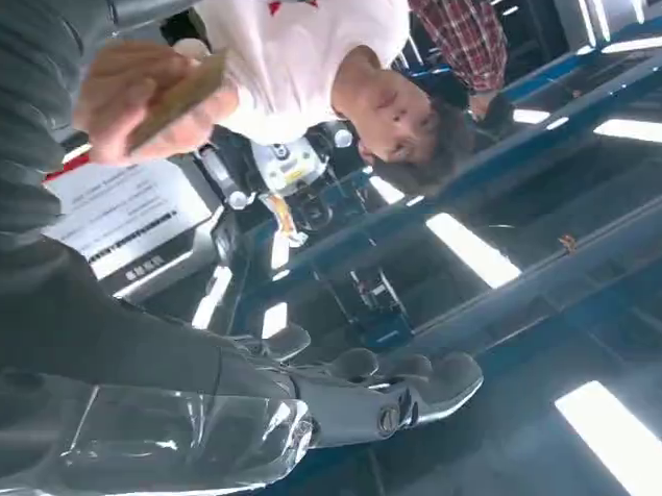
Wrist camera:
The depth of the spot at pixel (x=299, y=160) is 2.28m.
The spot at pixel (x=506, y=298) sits 2.33m from the camera.
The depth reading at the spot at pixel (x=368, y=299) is 2.31m.
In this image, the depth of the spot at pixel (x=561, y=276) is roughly 2.25m.
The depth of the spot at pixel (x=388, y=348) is 2.38m.
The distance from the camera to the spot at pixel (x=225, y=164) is 2.29m.
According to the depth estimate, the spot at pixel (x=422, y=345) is 2.43m from the camera.
